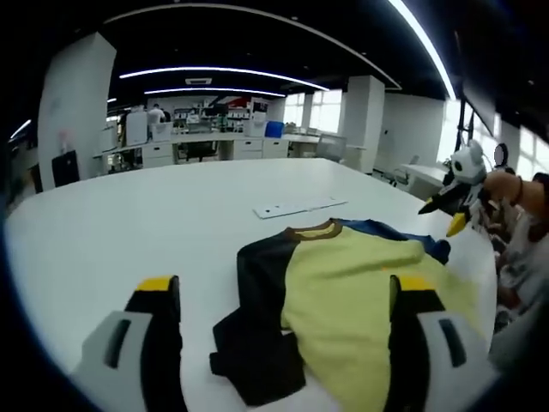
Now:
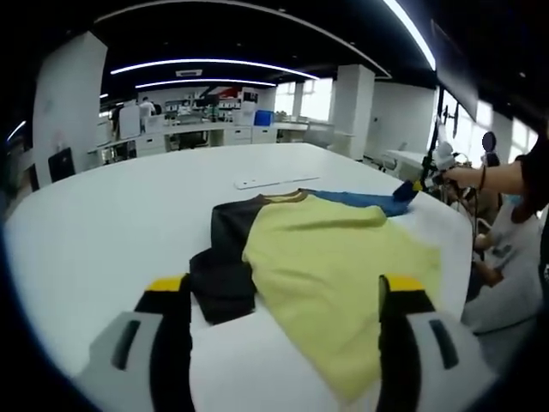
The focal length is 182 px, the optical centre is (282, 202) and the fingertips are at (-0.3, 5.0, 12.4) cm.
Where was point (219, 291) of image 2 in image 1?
[256, 370]
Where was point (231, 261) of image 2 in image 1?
[265, 327]
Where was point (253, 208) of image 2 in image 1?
[284, 249]
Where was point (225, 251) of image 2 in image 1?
[256, 314]
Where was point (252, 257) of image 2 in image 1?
[293, 320]
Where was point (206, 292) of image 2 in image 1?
[241, 371]
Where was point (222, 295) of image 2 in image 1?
[263, 375]
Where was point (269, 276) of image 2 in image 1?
[315, 344]
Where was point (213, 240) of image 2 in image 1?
[241, 296]
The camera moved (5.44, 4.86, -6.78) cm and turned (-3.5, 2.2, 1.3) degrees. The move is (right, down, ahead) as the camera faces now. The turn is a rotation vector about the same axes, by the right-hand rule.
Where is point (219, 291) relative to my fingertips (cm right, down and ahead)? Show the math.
Same point in image 1: (256, 370)
Lens distortion: too large to triangulate
Depth by eye ≈ 19.5 cm
Right of the camera ≈ -7.8 cm
Down from the camera ≈ 10.9 cm
From the fingertips = (right, down, depth) - fingertips = (-7.8, 10.9, 19.5) - (-0.3, 5.0, 12.4) = (-7.5, 5.9, 7.1) cm
Between the fingers? no
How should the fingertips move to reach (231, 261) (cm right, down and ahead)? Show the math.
Same point in image 1: (265, 327)
Lens distortion: too large to triangulate
Depth by eye ≈ 25.1 cm
Right of the camera ≈ -7.6 cm
Down from the camera ≈ 8.6 cm
From the fingertips = (right, down, depth) - fingertips = (-7.6, 8.6, 25.1) - (-0.3, 5.0, 12.4) = (-7.3, 3.6, 12.7) cm
Between the fingers? no
